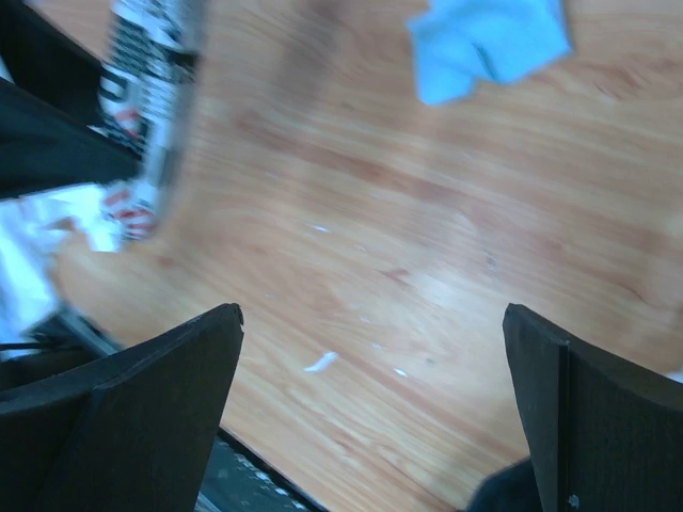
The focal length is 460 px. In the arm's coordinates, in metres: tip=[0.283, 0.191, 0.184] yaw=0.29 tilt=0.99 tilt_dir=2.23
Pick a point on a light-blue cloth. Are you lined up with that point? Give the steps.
Light-blue cloth: at (489, 40)
Where the gripper would land, going straight down: (506, 291)
Offset right in the picture ≈ -0.003 m
Offset up in the picture ≈ 0.157 m
Picture right, in the arm's axes = (cos(yaw), sin(yaw)) = (cos(0.29), sin(0.29)) = (0.958, 0.286)
Picture up, in the arm's axes = (-sin(yaw), cos(yaw)) = (-0.286, 0.958)
Move = offset right · picture right + offset up · picture up = -0.003 · (0.958, 0.286) + 0.157 · (-0.286, 0.958) = (-0.048, 0.150) m
Goal = tip + move = (0.283, 0.191) + (-0.048, 0.150) = (0.235, 0.341) m
Distance to move = √((-0.048)² + 0.150²) = 0.157 m
Lined up (within 0.02 m)? 0.157 ≥ 0.02, so no
